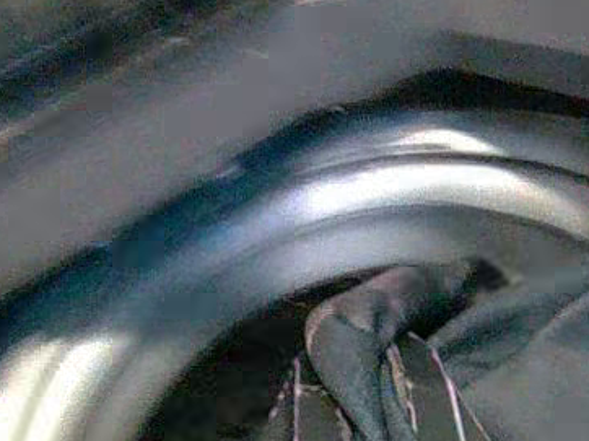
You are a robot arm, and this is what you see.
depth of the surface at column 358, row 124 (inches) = 17
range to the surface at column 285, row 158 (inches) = 17
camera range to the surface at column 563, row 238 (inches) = 16
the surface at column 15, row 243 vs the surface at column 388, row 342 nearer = surface at column 388, row 342
